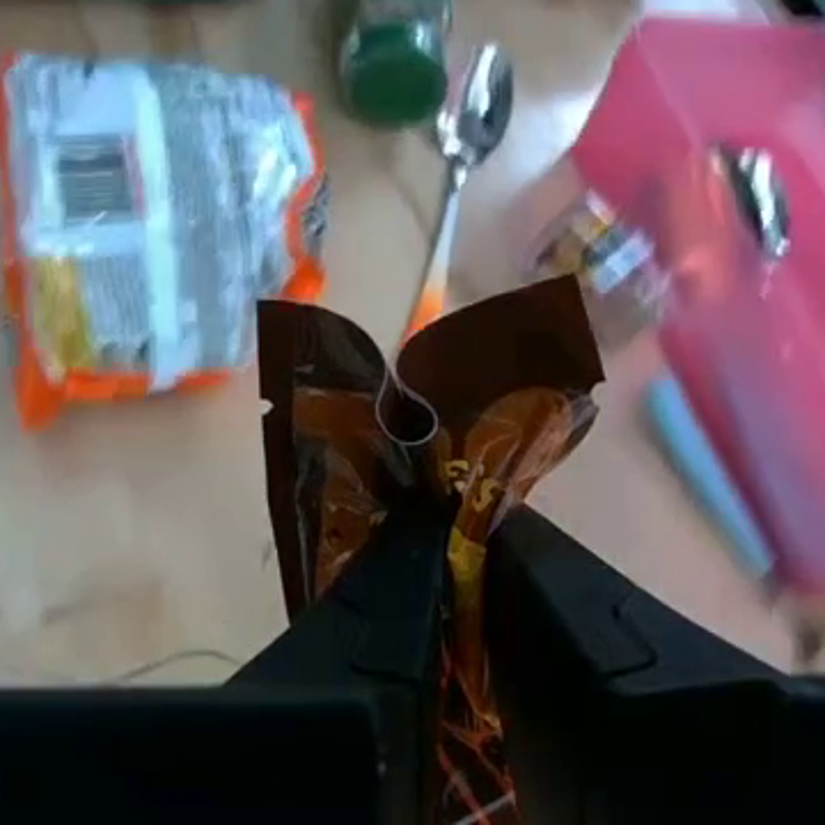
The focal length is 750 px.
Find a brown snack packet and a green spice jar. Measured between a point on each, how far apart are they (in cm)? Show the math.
Brown snack packet: at (454, 427), depth ≈ 10.5 cm
Green spice jar: at (388, 67), depth ≈ 29.8 cm
Offset in the image plane ≈ 14.0 cm
Depth offset = 29.8 - 10.5 = 19.3 cm
Distance = sqrt(offset in the image plane^2 + depth offset^2) = sqrt(14.0^2 + 19.3^2) = 23.8 cm
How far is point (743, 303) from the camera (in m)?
0.29
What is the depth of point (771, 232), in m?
0.36
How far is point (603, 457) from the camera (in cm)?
29.8
